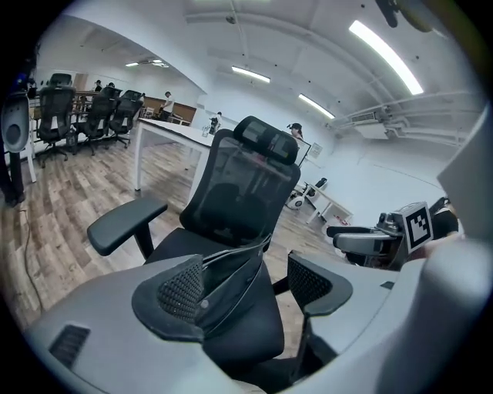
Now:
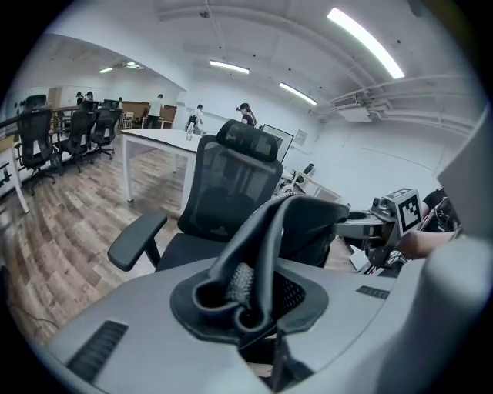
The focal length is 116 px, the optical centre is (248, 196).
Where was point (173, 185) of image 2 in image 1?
[183, 181]
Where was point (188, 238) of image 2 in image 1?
[188, 235]
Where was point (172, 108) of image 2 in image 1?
[191, 109]
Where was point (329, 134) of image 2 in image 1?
[344, 149]
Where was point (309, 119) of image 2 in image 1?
[325, 133]
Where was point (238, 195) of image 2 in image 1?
[249, 197]
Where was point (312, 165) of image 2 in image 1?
[325, 180]
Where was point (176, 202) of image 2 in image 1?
[183, 198]
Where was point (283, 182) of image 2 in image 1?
[294, 194]
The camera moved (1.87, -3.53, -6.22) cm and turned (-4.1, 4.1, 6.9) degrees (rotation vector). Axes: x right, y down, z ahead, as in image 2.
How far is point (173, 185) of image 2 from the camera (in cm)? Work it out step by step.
In image 1: (183, 181)
Lens distortion: too large to triangulate
Depth by eye ≈ 163.7 cm
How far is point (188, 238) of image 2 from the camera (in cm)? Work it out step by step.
In image 1: (188, 235)
Lens distortion: too large to triangulate
Depth by eye ≈ 55.4 cm
